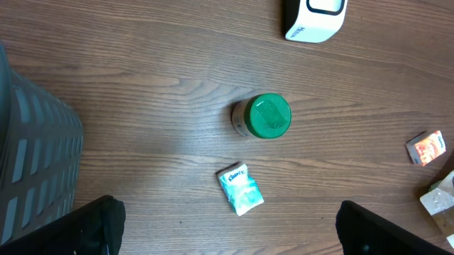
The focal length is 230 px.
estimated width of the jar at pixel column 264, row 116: 6.1 centimetres
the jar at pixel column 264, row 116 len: 9.3 centimetres
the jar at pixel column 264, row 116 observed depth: 32.2 centimetres
